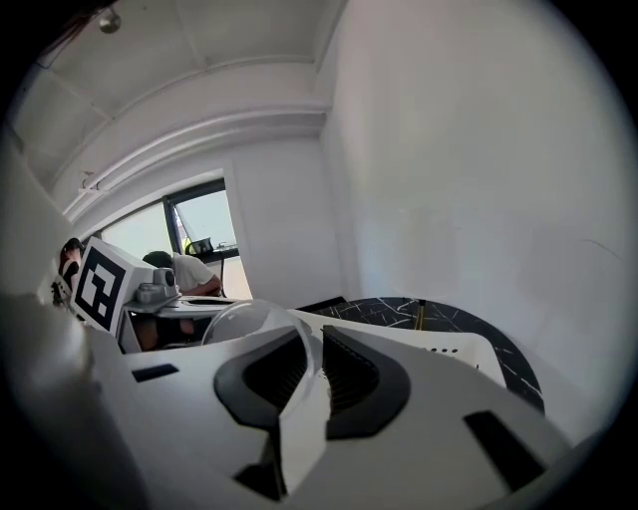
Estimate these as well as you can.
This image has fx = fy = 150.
Q1. what depth is point (341, 243) at
(in centimeters) Roughly is fine. Digits only.
A1. 153

Q2. What is the distance between the camera and point (426, 138)? (in centimeters) Roughly is fine. Digits only.
A2. 40

Q3. how far apart point (206, 213) and point (252, 233)
(in centimeters) Roughly is fine. Digits only.
A3. 84

Q4. need distance point (426, 138) to point (341, 243)
(in centimeters) Roughly is fine. Digits only.
A4. 118

Q5. What is the direct line distance between point (370, 151) and point (325, 278)? (in centimeters) Roughly is fine. Digits only.
A5. 136

Q6. Given 200 cm, is point (252, 233) nearer the camera than that?
A6. yep

Q7. Which object, point (370, 151) or point (325, 278), has more distance to the camera?
A7. point (325, 278)

